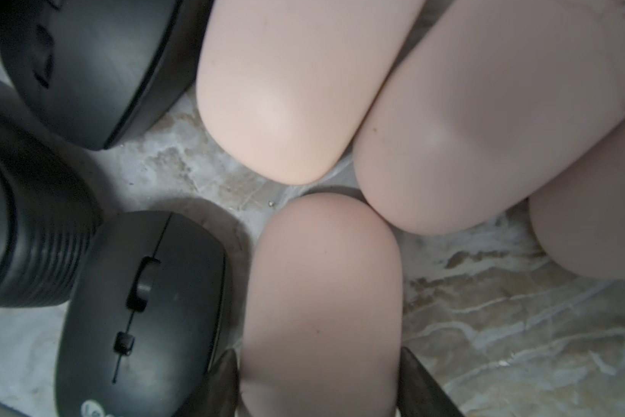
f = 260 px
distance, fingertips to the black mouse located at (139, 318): 6.5 centimetres
